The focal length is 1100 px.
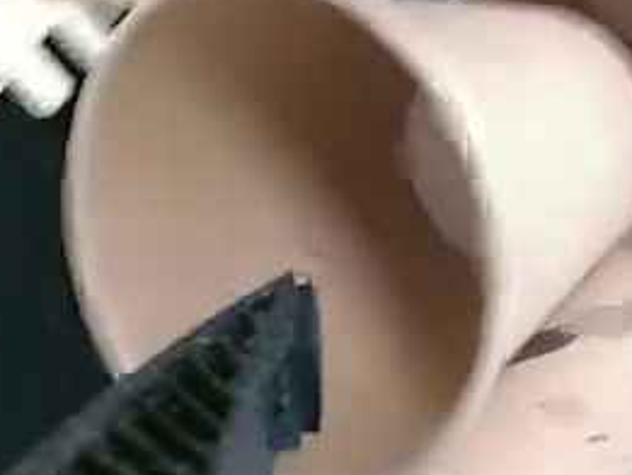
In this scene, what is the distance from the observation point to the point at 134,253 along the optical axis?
0.168 metres

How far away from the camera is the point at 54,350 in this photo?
0.170 metres

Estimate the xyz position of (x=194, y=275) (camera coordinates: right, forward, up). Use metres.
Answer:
(-0.019, 0.175, -0.006)

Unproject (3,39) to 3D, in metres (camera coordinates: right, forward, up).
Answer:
(-0.048, 0.170, 0.030)

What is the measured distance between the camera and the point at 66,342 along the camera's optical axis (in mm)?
172

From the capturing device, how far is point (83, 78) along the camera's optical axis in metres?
0.181

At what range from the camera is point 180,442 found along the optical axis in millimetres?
107

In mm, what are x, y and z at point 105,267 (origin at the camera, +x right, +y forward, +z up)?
(-31, 165, -4)

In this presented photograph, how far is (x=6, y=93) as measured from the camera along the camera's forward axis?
0.170 m

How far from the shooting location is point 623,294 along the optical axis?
19.3 centimetres

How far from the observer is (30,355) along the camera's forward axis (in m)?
0.167

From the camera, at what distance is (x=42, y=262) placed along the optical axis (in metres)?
0.171
